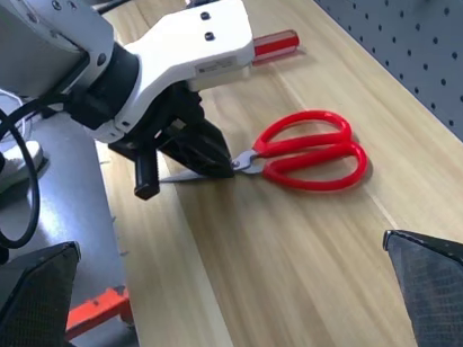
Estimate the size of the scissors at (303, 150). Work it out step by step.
Real size ≈ 9.2 cm
Edge pixels: (246, 150), (364, 150)
Size in pixels = 364 - 246 = 118 px
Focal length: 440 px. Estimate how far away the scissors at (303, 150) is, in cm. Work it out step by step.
Depth = focal length · real size / size in pixels = 440 · 9.2 / 118 = 34.3 cm
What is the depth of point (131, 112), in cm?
26.4
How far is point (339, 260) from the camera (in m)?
0.292
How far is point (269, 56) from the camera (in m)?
0.443
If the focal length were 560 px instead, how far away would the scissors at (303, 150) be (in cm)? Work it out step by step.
Depth = focal length · real size / size in pixels = 560 · 9.2 / 118 = 43.7 cm
